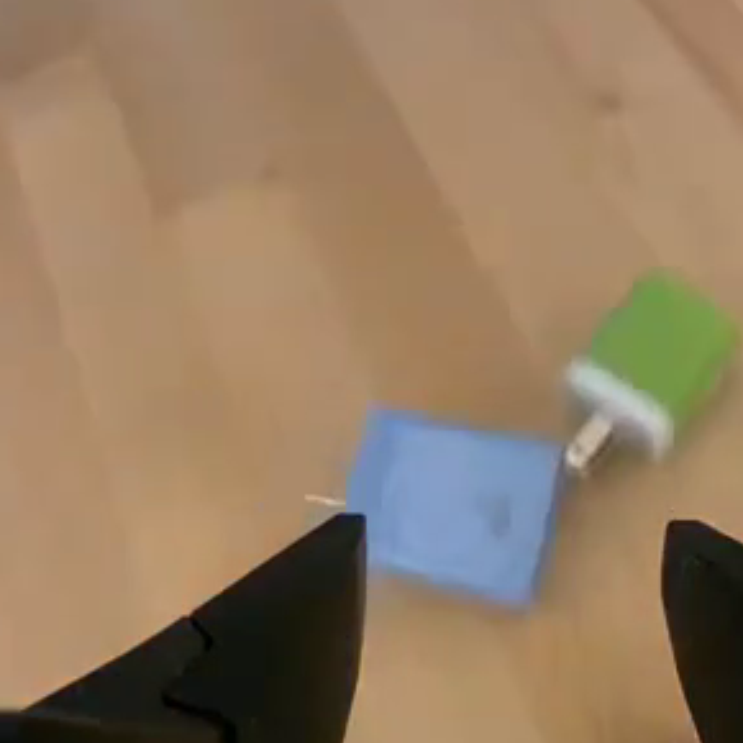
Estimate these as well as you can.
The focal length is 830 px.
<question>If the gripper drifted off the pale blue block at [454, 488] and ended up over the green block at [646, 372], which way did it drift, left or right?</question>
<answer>Right</answer>
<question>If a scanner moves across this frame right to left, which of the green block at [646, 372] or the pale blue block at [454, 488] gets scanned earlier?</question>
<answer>The green block</answer>
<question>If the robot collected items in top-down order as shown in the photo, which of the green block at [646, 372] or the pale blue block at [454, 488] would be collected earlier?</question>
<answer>The green block</answer>
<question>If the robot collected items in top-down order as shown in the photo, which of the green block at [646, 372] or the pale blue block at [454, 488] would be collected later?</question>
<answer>The pale blue block</answer>
